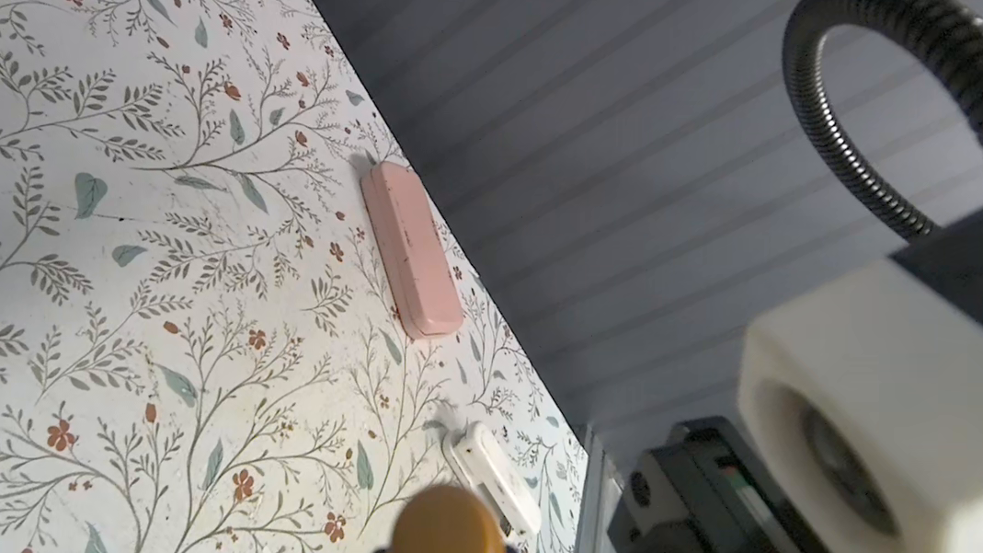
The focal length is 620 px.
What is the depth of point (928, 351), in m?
0.061
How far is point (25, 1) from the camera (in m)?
0.378
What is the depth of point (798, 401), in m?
0.072
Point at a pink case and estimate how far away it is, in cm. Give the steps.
Location: (397, 202)
Edge pixels: (385, 162), (437, 336)
Apparent size = √((437 - 385)² + (336 - 162)²) = 182 px
Real size ≈ 16.3 cm
Distance from the camera = focal length · real size / apparent size = 620 · 16.3 / 182 = 55.5 cm
